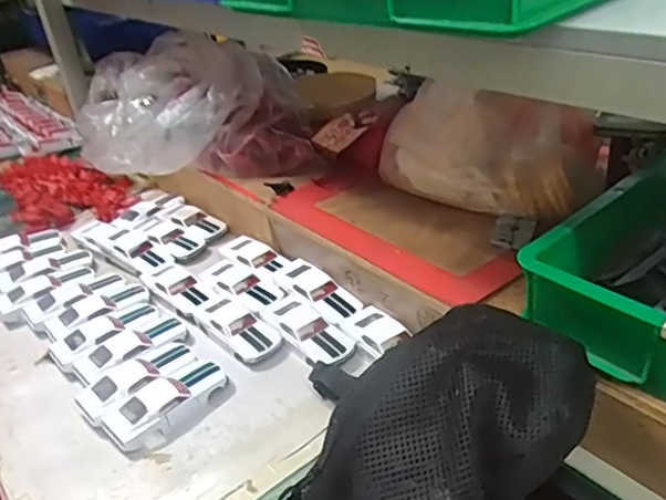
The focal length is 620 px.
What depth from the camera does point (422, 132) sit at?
76.9cm

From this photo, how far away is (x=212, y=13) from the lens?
75.8 centimetres

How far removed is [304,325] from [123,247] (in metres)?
0.34

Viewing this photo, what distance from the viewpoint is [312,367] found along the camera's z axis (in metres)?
0.67

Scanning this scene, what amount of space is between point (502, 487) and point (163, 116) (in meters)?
0.66

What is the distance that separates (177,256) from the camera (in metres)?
0.89

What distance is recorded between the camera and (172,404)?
0.63m

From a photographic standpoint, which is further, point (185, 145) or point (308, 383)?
point (185, 145)

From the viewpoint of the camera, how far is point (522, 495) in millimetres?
398

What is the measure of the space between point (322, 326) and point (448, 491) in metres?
0.35

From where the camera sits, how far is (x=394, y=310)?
0.70 metres

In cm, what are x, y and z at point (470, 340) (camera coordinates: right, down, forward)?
(9.3, 6.1, 41.9)

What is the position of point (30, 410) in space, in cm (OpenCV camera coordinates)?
(-32.6, 17.4, 67.1)

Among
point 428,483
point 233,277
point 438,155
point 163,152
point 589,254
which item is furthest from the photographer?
point 163,152

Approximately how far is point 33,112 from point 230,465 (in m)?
1.38

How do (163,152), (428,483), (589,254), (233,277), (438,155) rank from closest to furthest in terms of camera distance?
1. (428,483)
2. (589,254)
3. (438,155)
4. (233,277)
5. (163,152)

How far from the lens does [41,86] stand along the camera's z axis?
5.226 feet

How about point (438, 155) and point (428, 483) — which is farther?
point (438, 155)

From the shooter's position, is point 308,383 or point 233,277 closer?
point 308,383

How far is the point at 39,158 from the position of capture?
127.2 cm

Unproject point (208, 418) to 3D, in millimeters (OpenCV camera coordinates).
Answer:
(-127, 173, 638)

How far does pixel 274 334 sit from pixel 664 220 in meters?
0.47

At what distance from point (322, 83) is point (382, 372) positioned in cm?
71.0
